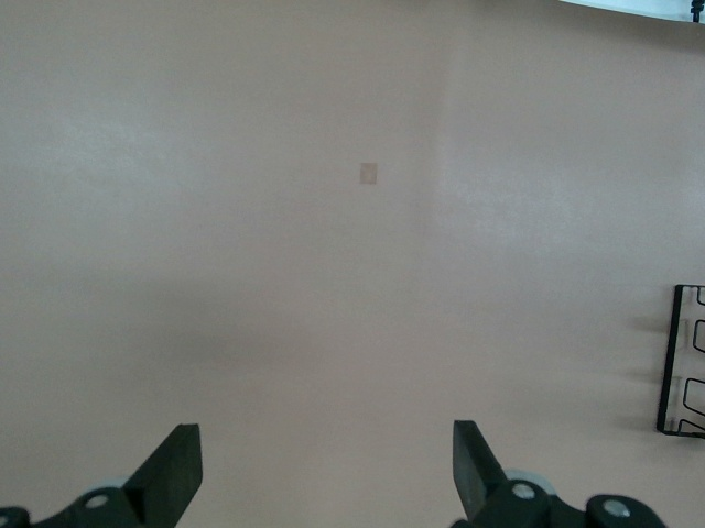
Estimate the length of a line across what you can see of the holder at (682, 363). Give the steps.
Physical size ≈ 22.9 cm
Edges: (680, 285), (680, 436)
Apparent size = 436 − 285 = 151 px
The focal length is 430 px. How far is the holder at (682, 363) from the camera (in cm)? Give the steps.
Depth = focal length × physical size ÷ apparent size = 430 × 22.9 ÷ 151 = 65.2 cm
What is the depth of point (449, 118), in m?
0.604
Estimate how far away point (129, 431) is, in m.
0.635
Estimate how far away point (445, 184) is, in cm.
61.1
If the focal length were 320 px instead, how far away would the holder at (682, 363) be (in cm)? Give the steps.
Depth = focal length × physical size ÷ apparent size = 320 × 22.9 ÷ 151 = 48.5 cm
